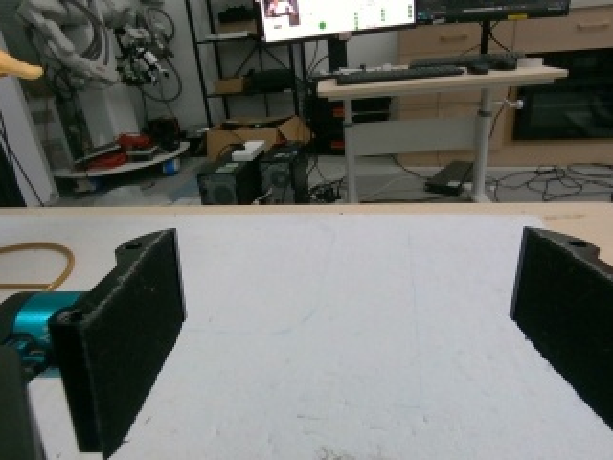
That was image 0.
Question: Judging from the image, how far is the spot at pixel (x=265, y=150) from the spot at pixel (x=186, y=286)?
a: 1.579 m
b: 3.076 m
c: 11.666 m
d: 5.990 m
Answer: a

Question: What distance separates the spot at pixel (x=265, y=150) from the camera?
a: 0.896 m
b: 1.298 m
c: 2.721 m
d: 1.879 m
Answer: d

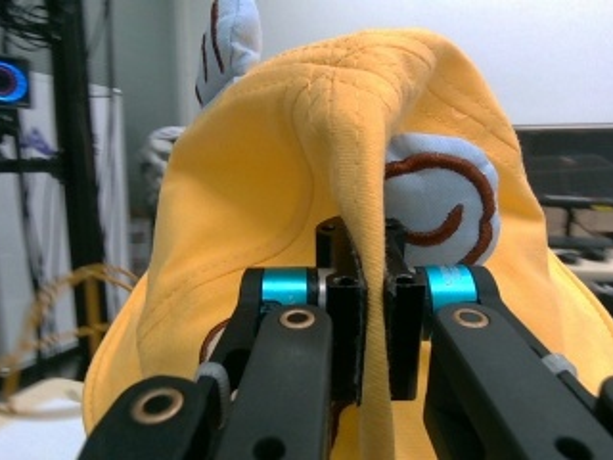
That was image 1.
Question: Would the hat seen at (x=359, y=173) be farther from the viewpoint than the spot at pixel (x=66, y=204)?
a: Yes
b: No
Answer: b

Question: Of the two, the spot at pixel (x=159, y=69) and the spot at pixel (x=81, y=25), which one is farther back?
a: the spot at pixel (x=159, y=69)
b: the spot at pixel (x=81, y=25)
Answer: a

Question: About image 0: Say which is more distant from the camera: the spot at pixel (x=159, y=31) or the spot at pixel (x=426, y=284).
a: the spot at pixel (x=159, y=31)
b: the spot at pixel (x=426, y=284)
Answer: a

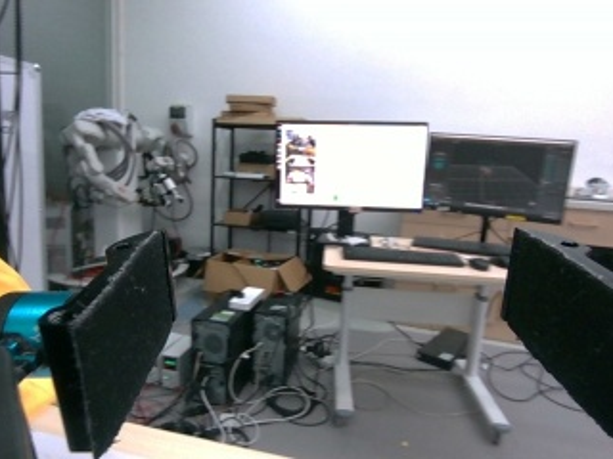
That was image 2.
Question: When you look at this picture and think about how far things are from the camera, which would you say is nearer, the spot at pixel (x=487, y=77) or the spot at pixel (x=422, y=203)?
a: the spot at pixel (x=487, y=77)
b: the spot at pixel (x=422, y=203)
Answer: b

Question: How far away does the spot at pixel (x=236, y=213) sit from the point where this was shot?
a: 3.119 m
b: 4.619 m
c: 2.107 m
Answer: a

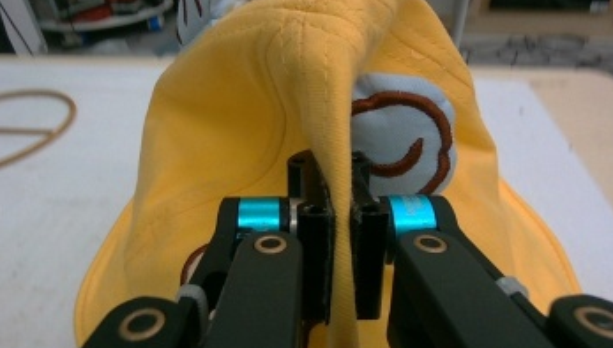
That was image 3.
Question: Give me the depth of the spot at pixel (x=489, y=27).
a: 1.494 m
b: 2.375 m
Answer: b

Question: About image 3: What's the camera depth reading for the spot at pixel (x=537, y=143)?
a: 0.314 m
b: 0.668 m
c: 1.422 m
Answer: a

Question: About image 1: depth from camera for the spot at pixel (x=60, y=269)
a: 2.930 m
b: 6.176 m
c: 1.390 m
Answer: c

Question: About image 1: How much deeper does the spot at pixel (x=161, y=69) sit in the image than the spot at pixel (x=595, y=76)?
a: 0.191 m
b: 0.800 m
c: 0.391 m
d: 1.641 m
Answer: b

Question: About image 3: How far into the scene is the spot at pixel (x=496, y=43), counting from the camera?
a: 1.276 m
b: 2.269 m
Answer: b

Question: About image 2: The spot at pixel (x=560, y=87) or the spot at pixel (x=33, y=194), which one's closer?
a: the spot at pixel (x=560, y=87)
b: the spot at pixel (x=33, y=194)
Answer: b

